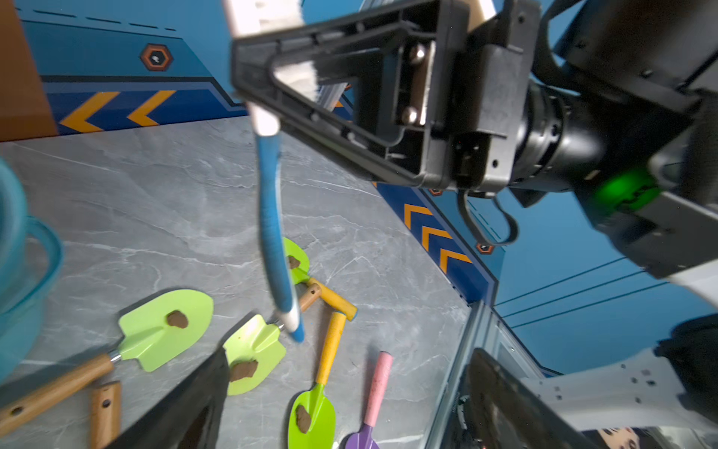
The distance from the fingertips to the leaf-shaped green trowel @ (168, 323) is 33 cm.
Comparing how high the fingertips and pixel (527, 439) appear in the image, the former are higher.
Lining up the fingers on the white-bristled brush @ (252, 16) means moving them 3 cm to the left and 11 cm up.
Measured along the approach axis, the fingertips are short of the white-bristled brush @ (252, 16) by 5 cm.
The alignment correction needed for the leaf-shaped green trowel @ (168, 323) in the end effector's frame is 23 cm to the left and 17 cm down.
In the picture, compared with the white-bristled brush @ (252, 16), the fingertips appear lower.
